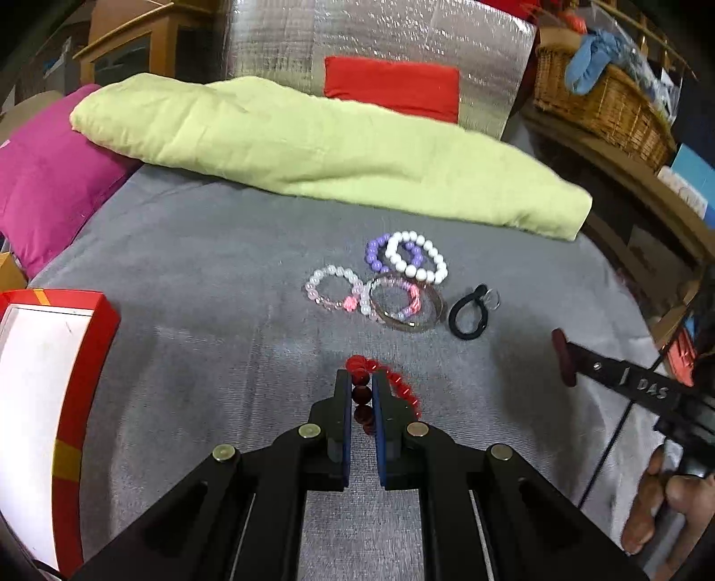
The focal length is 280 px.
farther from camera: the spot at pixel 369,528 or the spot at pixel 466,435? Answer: Farther: the spot at pixel 466,435
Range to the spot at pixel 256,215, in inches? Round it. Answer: I'd say 11 inches.
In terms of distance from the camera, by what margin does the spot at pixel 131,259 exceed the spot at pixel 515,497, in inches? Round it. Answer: Around 6 inches, I think.
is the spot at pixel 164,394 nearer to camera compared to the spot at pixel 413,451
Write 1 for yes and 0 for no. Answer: 0
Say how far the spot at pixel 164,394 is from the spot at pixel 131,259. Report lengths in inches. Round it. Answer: 7 inches or so.
